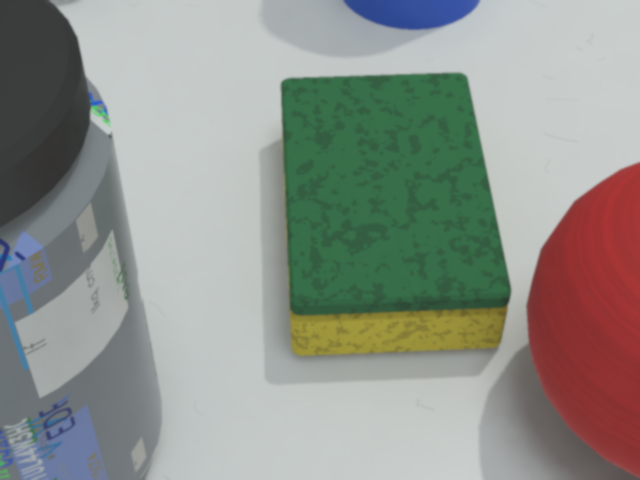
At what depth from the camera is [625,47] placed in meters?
0.390

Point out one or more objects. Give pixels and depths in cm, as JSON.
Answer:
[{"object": "sponge", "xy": [389, 216], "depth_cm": 30.6}]

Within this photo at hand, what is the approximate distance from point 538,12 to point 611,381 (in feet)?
0.642

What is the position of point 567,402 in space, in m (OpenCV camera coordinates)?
(0.056, 0.037, 0.256)

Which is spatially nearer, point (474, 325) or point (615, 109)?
point (474, 325)

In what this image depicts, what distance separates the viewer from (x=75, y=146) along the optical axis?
20.1cm

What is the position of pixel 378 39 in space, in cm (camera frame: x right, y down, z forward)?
(2.0, -6.9, 39.3)

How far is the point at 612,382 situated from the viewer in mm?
242

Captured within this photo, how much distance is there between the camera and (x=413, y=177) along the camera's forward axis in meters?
0.315

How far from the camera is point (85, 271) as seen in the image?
0.213 m

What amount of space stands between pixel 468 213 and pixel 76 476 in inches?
4.89

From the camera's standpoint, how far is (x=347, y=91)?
338 millimetres

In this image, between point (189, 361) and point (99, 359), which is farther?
point (189, 361)

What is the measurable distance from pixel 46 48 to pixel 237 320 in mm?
127

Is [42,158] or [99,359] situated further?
[99,359]

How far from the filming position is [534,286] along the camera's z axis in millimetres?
267

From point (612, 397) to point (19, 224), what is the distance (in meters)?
0.129

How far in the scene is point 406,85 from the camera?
340mm
